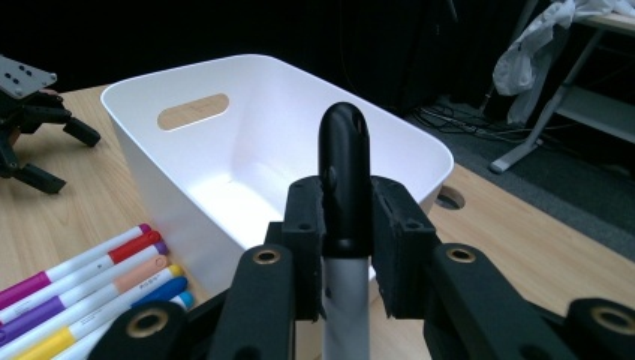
Prompt: Say the depth of the point at 249,120.
Response: approx. 399 millimeters

Prompt: From the camera, how far is the black-capped marker seen at 343,180?
Response: approx. 98 millimeters

Prompt: Find the distance between the point at 198,275 and the point at 468,72.
Response: approx. 2277 millimeters

Prompt: How far away from the viewer does the point at 198,275 sit?
Response: approx. 278 millimeters

Prompt: The point at 262,230 is how far from the camera?
Response: approx. 358 millimeters

